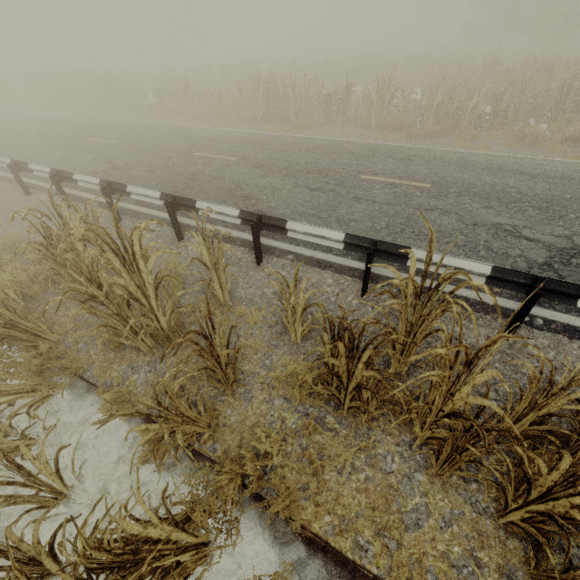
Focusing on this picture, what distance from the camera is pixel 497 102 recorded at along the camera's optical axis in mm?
11594

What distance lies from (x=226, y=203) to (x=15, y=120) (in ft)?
59.1

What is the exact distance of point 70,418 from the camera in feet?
13.3

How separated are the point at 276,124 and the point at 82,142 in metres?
8.26

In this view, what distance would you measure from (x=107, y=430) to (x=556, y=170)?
11.3m

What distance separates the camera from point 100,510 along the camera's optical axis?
3387 millimetres

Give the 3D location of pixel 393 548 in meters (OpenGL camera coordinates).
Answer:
(0.90, -2.24, -2.52)

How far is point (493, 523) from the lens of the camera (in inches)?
100

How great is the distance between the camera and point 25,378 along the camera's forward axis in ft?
11.6

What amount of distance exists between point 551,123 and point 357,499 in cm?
1502

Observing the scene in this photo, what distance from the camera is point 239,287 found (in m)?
5.04

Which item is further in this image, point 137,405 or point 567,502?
point 137,405

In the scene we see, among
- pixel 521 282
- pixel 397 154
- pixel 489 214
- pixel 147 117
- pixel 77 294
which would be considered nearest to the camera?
pixel 521 282

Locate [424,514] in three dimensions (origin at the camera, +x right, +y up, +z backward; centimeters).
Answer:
(121, -202, -262)

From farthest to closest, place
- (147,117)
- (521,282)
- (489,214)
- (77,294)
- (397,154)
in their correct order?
(147,117), (397,154), (489,214), (77,294), (521,282)

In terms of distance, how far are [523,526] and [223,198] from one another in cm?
739

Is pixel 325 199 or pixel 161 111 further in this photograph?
pixel 161 111

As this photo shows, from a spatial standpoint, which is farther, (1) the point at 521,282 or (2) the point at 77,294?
(2) the point at 77,294

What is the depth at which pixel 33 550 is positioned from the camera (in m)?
2.38

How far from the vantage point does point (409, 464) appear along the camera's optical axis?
2908 mm

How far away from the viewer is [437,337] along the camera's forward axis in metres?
4.05
